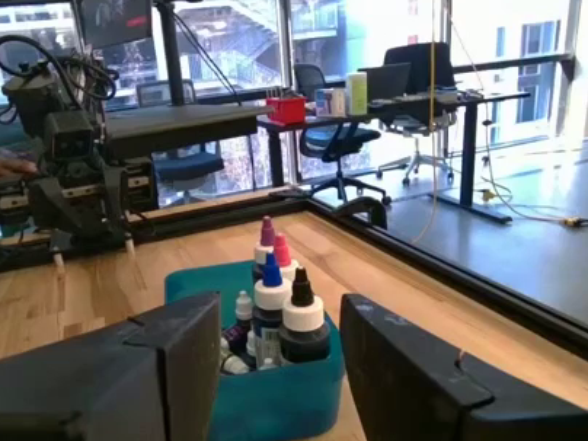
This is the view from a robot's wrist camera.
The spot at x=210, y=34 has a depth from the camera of 3342 millimetres.
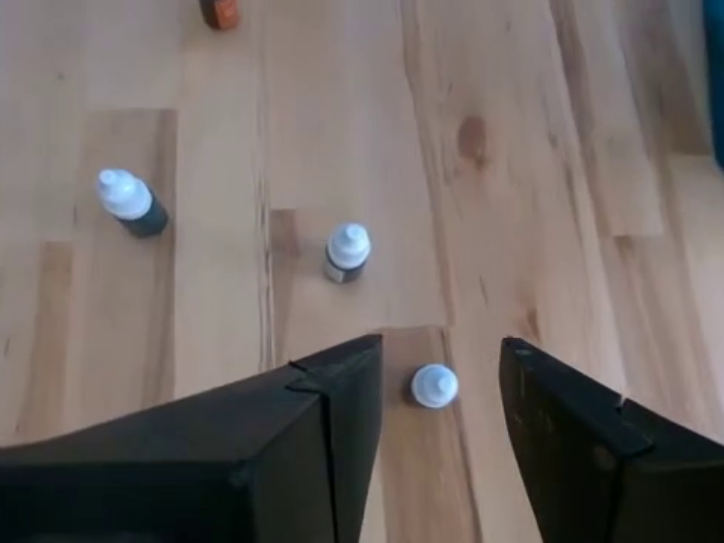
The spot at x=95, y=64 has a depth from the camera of 260 millimetres.
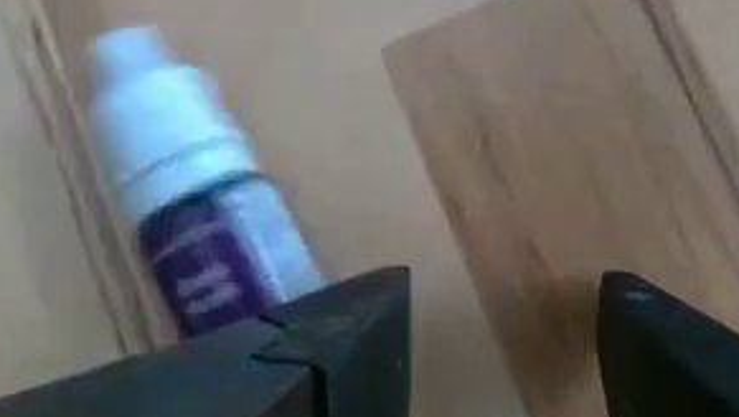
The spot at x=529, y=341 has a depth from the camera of 114 millimetres.
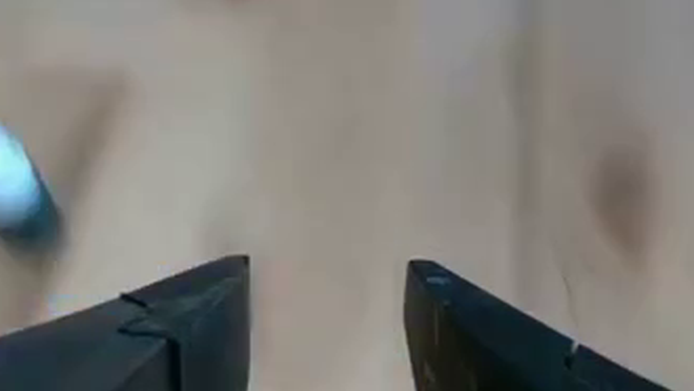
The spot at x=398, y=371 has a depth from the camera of 181 millimetres.
